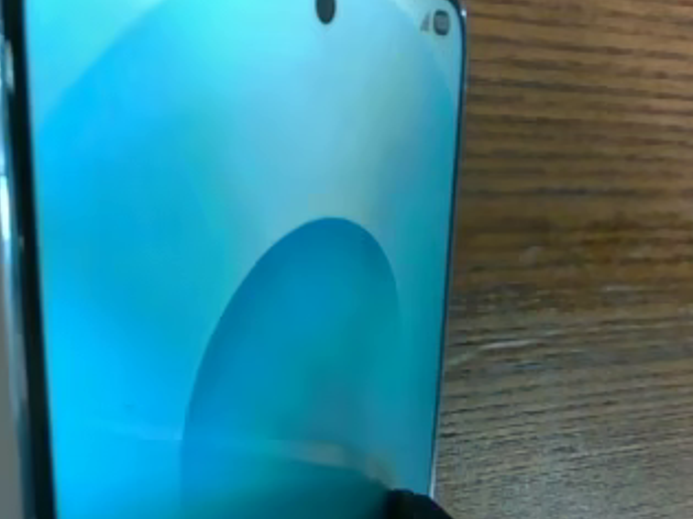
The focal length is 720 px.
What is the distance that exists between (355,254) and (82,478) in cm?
3.7

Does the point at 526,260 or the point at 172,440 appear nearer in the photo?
the point at 172,440

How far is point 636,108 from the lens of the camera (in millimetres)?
121

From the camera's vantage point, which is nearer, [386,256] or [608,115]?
[386,256]

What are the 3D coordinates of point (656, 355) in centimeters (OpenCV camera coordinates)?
(5.5, 1.7, 13.5)

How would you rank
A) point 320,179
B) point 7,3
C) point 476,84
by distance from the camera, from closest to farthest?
point 7,3
point 320,179
point 476,84

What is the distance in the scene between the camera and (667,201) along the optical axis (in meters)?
0.128

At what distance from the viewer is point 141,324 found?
6.0cm

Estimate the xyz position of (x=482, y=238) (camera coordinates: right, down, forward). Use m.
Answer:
(0.020, -0.003, 0.113)

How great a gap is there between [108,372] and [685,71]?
10.7 cm

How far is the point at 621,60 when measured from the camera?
0.385 feet

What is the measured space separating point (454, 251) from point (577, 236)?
0.077ft

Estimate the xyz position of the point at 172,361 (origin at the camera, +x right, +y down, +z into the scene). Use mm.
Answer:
(-16, 9, 63)

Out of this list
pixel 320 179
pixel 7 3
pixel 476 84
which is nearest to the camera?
pixel 7 3

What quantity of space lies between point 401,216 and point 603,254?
0.174 ft

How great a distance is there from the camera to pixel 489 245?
11.3cm

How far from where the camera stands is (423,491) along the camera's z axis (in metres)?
0.103

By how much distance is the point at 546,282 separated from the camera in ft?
0.394

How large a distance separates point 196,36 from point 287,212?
19 millimetres

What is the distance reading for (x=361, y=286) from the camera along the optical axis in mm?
82

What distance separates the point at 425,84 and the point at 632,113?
0.168 ft

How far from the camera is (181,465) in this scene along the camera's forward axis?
0.066 metres

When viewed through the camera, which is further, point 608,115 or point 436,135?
point 608,115
